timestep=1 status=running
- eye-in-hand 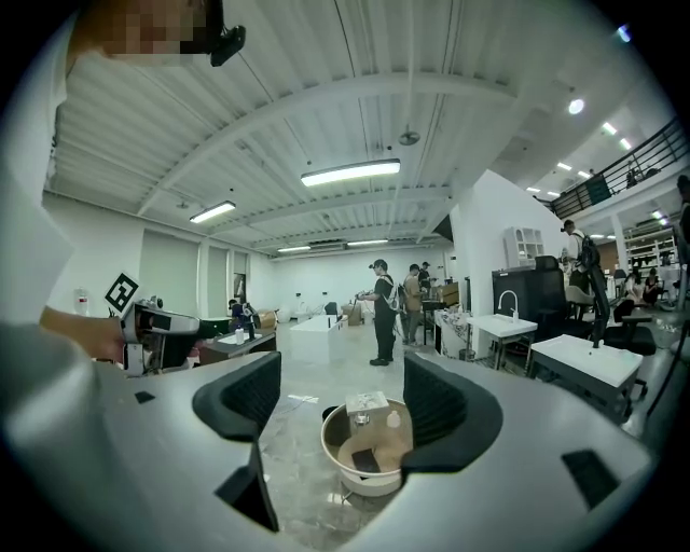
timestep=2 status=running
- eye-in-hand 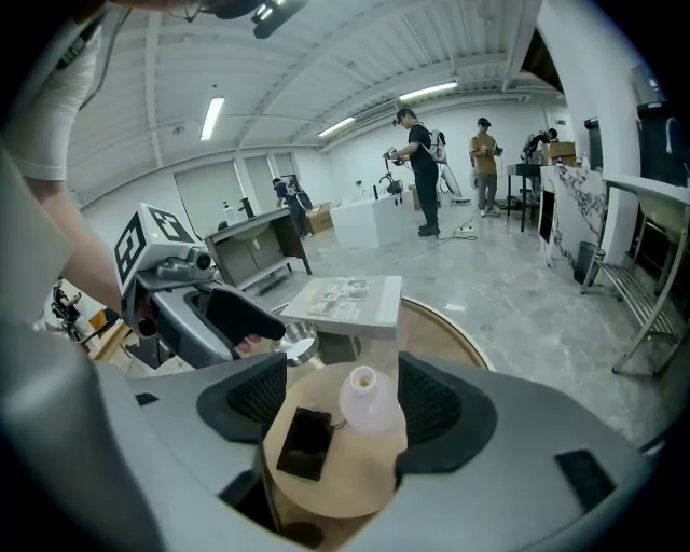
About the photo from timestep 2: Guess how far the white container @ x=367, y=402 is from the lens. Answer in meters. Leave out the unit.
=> 0.15
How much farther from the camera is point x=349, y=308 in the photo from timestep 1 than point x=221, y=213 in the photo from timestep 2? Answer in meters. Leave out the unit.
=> 1.47
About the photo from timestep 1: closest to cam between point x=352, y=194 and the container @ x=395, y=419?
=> container @ x=395, y=419
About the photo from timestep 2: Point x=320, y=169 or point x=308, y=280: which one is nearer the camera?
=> point x=308, y=280
